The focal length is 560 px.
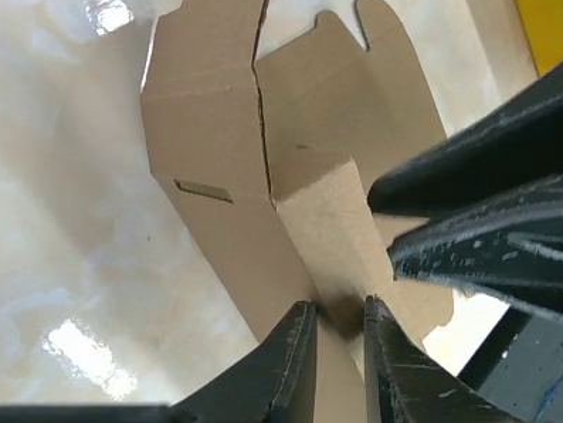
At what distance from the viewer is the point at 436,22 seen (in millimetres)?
260

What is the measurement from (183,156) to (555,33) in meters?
0.216

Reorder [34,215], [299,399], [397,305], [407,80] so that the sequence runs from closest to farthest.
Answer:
[299,399] < [397,305] < [34,215] < [407,80]

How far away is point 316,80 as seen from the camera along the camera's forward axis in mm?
228

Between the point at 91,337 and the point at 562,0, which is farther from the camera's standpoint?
the point at 562,0

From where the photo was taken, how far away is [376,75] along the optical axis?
244mm

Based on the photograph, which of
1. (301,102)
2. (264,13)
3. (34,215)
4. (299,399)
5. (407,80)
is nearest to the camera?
(299,399)

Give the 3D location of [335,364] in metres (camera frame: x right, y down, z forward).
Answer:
(0.015, 0.044, 0.155)

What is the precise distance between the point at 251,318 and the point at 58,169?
0.273ft

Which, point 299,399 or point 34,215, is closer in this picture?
point 299,399

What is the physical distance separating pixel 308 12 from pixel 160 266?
4.48 inches

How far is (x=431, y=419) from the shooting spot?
7.0cm

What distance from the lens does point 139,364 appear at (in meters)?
0.201

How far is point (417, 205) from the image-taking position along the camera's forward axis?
17.3 cm

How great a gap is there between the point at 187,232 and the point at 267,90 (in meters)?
0.062

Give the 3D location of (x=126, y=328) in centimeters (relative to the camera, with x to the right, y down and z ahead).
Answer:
(-5.4, 4.1, 19.7)

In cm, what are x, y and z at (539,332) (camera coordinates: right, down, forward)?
(16.4, 7.7, 33.5)

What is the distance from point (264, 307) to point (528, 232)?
87mm

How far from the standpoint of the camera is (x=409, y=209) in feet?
0.572

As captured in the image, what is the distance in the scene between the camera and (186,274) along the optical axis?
207mm

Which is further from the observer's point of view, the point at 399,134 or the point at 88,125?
the point at 399,134

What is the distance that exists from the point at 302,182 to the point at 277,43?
103 millimetres

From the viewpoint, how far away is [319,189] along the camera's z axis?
0.433ft
